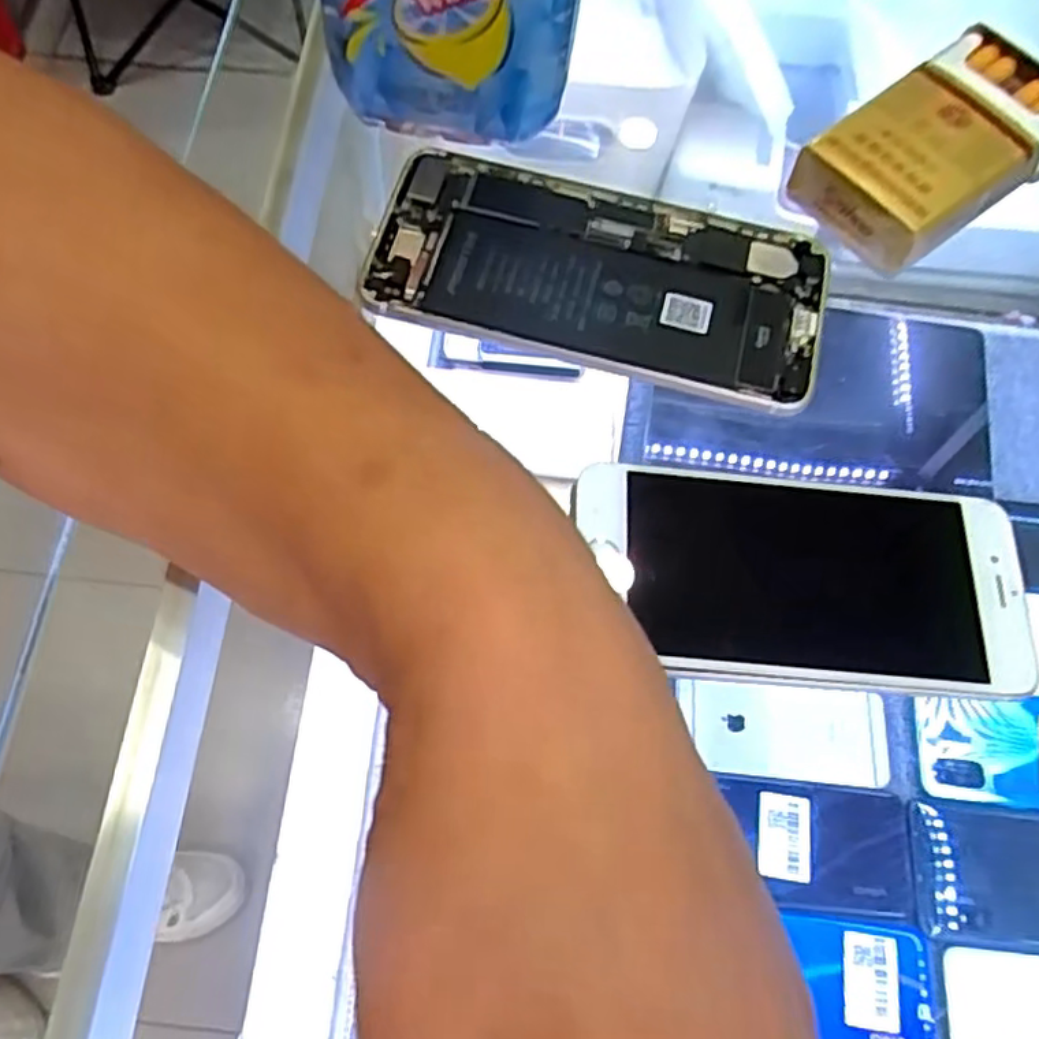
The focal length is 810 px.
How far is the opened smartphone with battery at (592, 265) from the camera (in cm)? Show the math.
Endpoints: (379, 226), (822, 332)
Real size ≈ 15.9 cm
Size in the image = √((822 - 379)² + (332 - 226)²) = 456 px
Depth = focal length · real size / size in the image = 810 · 15.9 / 456 = 28.2 cm
